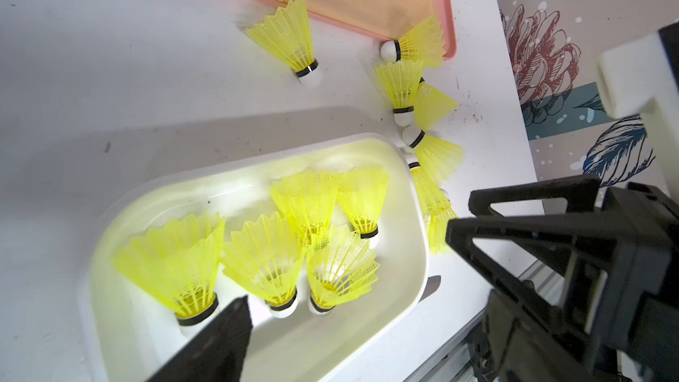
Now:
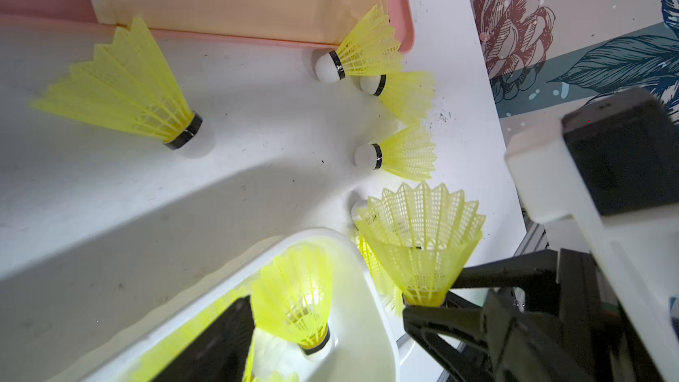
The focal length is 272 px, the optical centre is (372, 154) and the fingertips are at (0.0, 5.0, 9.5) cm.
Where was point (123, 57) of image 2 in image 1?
[289, 16]
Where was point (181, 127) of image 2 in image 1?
[305, 64]
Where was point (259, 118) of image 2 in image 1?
[344, 77]
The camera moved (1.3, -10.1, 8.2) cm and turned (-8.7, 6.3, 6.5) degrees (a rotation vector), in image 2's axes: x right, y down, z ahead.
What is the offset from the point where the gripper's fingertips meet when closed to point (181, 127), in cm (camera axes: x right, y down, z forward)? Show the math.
Same point in image 1: (305, 64)
Lens distortion: small, but non-square pixels can throw off triangulation
Depth ≈ 16.8 cm
Right of the camera ≈ -11.8 cm
Down from the camera ≈ -1.5 cm
Offset = (right, down, depth) − fingertips = (-11.8, -1.5, 16.8) − (0.0, 5.0, 9.5) = (-11.8, -6.5, 7.3) cm
Between the fingers? no
